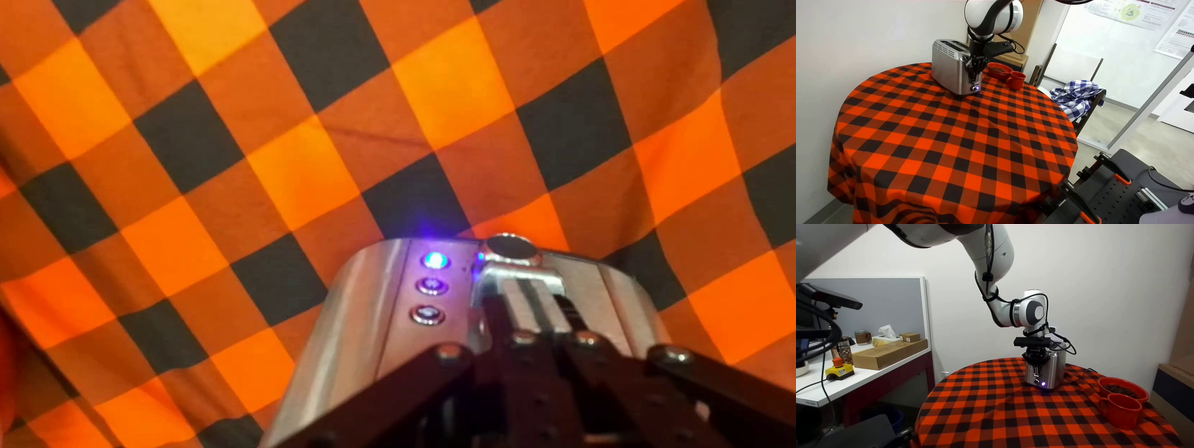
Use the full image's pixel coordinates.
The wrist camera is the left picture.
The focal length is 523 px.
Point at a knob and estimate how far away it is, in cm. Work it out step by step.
Position in the image: (510, 248)
Opposite edges: (479, 249), (538, 250)
Apparent size = sqrt((538 - 479)^2 + (250 - 249)^2) = 59 px
Physical size ≈ 2.2 cm
Depth = focal length * physical size / apparent size = 523 * 2.2 / 59 = 19.5 cm
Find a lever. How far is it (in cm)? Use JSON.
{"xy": [525, 273], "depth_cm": 17.5}
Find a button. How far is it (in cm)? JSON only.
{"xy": [435, 260], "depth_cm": 22.0}
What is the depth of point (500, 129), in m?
0.23
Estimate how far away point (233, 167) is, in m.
0.25
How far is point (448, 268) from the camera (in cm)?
21.6
